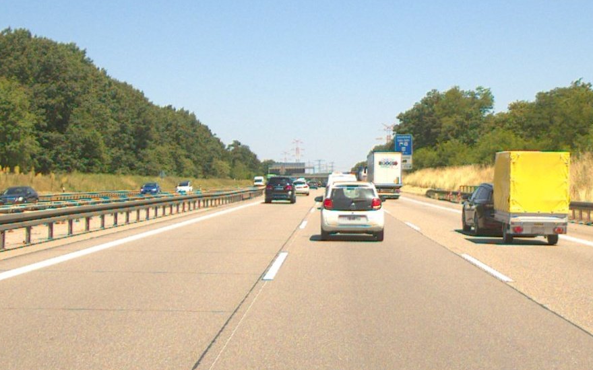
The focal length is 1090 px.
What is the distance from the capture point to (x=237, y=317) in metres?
12.3

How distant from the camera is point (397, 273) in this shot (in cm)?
1807

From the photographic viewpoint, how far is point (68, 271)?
60.2ft

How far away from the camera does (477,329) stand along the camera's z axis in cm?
1138

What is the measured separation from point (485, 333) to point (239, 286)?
549cm

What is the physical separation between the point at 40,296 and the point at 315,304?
3.60 meters

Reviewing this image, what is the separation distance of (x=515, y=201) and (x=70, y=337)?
16950 mm

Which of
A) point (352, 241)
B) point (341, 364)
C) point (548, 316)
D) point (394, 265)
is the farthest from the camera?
point (352, 241)

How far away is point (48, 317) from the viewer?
1220 cm

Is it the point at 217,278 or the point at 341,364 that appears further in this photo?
the point at 217,278

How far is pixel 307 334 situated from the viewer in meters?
10.9

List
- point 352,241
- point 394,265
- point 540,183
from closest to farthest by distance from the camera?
1. point 394,265
2. point 540,183
3. point 352,241

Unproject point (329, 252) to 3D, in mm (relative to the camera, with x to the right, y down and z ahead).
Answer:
(715, 1399, 23632)

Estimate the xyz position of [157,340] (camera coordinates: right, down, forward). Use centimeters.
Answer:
(-132, 142, 1046)

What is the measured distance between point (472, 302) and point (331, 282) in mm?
3111

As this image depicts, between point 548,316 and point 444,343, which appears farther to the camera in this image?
point 548,316

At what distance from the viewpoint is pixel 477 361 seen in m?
9.29

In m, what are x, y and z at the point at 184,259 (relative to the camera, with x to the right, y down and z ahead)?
(-2.14, 1.36, 21.14)

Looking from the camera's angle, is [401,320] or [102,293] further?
[102,293]

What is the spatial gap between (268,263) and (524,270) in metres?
4.73

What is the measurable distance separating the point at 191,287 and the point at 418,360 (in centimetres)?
663

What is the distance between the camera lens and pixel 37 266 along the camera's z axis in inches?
749

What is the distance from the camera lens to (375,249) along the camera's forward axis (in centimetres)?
2468
